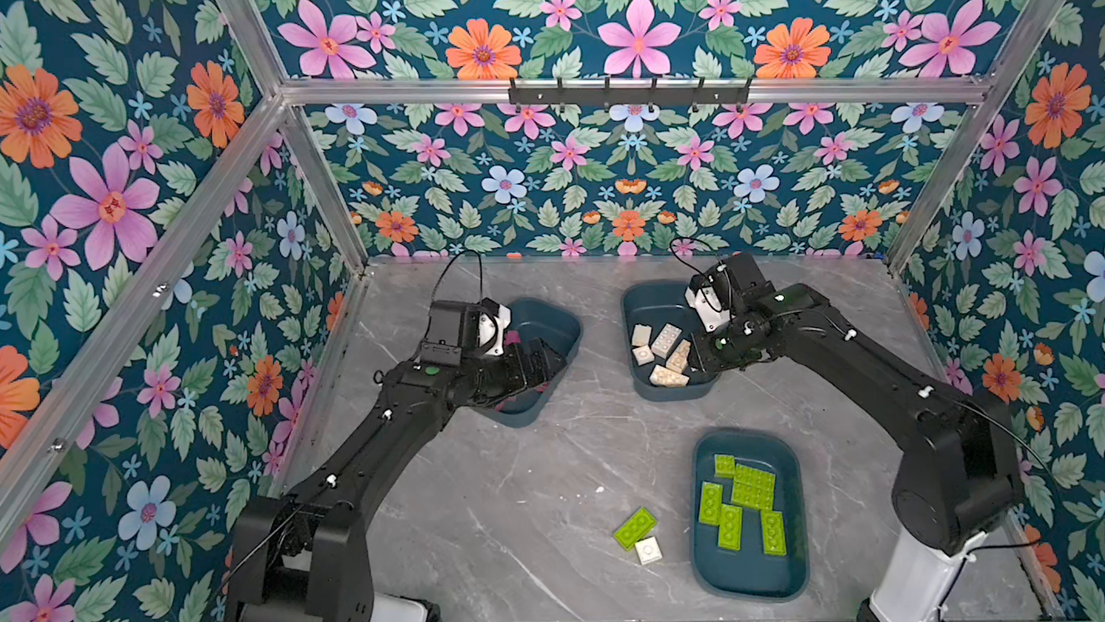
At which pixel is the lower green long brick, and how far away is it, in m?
(642, 521), 0.870 m
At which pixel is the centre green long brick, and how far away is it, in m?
(712, 502), 0.884 m
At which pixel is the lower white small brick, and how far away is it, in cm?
(648, 550), 83.7 cm
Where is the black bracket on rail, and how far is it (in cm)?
(607, 97), 93.3 cm
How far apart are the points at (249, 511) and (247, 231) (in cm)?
61.4
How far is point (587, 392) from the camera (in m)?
1.015
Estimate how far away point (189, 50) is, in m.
0.760
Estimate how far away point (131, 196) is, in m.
0.681
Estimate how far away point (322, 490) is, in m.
0.463
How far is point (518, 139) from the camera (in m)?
1.039
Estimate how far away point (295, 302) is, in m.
1.046
